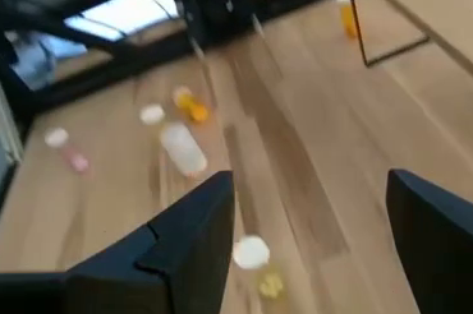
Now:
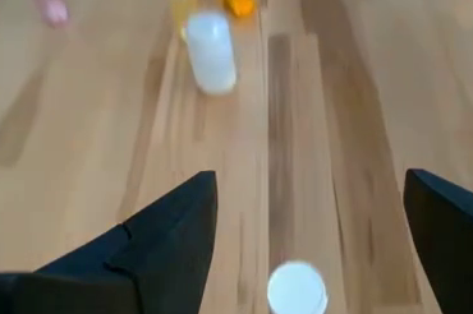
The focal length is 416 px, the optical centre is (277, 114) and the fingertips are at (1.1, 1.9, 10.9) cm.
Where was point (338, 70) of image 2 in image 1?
[272, 134]
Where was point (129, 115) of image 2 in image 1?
[144, 208]
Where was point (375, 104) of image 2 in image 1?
[301, 146]
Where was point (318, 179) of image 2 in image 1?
[273, 204]
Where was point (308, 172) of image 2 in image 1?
[265, 202]
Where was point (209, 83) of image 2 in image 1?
[188, 169]
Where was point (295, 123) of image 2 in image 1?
[251, 175]
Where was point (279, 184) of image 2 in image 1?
[248, 215]
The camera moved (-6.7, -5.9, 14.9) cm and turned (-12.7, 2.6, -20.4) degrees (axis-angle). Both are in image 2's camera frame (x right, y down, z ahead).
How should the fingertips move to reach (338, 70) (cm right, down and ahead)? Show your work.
In image 1: (272, 134)
Lens distortion: small
With the camera's turn undone = (272, 134) rotated by (12.7, -2.6, 20.4) degrees = (263, 36)
Parallax in x = 263 − 338 = -75 px
Pixels from centre = 263 − 277 = -14 px
Depth = (focal length × move right − pixels from centre × move ahead) ÷ parallax = (416 × (-6.7) − (-14) × 14.9) ÷ (-75) = (-2787.2 − (-208.6)) ÷ (-75) = -2578.6 ÷ (-75) = 34.4 cm
Right of the camera = (x − centre x) × depth ÷ focal length = (338 − 277) × 34.4 ÷ 416 = 5.0 cm
Down from the camera = (y − centre y) × depth ÷ focal length = (70 − 114) × 34.4 ÷ 416 = -3.6 cm
Offset = (right, down, depth) − fingertips = (5.0, -3.6, 34.4) − (1.1, 1.9, 10.9) = (3.9, -5.5, 23.5) cm
Between the fingers? no
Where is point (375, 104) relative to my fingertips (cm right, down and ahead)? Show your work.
In image 1: (301, 146)
Lens distortion: small
With the camera's turn undone = (301, 146) rotated by (12.7, -2.6, 20.4) degrees = (286, 58)
Parallax in x = 286 − 375 = -89 px
Pixels from centre = 286 − 277 = 9 px
Depth = (focal length × move right − pixels from centre × move ahead) ÷ parallax = (416 × (-6.7) − 9 × 14.9) ÷ (-89) = (-2787.2 − 134.1) ÷ (-89) = -2921.3 ÷ (-89) = 32.8 cm
Right of the camera = (x − centre x) × depth ÷ focal length = (375 − 277) × 32.8 ÷ 416 = 7.7 cm
Down from the camera = (y − centre y) × depth ÷ focal length = (104 − 114) × 32.8 ÷ 416 = -0.8 cm
Offset = (right, down, depth) − fingertips = (7.7, -0.8, 32.8) − (1.1, 1.9, 10.9) = (6.6, -2.7, 21.9) cm
Between the fingers? no
